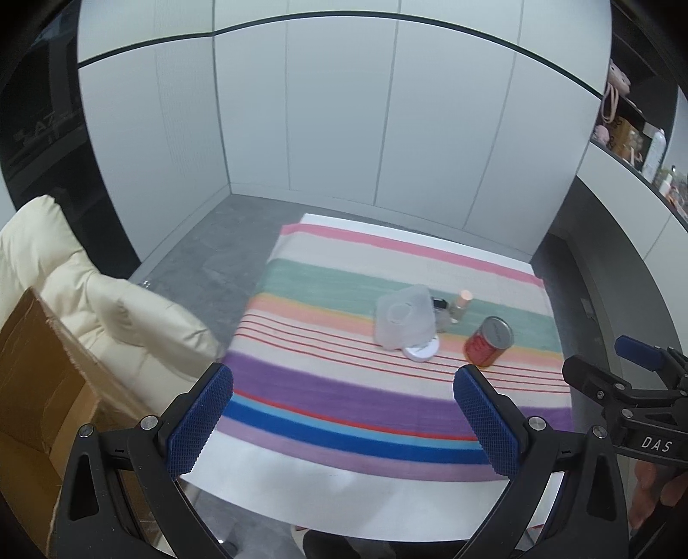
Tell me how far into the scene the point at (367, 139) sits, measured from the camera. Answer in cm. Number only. 102.9
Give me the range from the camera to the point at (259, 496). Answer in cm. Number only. 22.1
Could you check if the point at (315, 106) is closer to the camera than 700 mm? nope
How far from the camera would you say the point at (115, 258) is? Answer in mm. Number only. 796
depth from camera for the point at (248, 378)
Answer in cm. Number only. 31.6
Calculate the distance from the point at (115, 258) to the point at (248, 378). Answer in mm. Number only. 985
